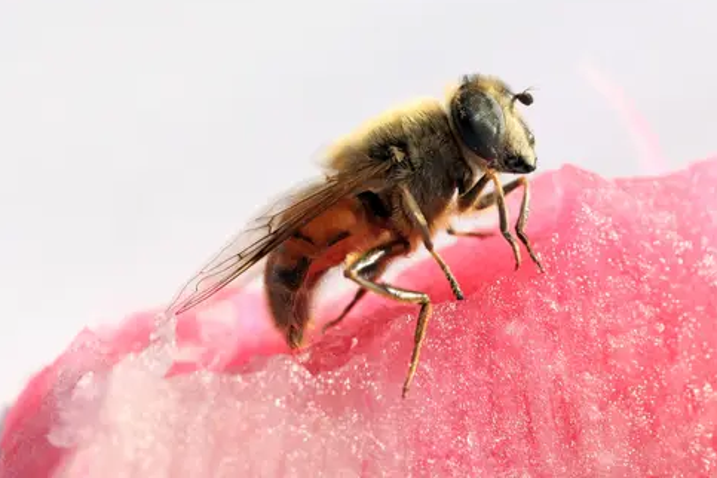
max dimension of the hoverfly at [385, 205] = 14 millimeters
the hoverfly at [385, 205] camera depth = 54 millimeters
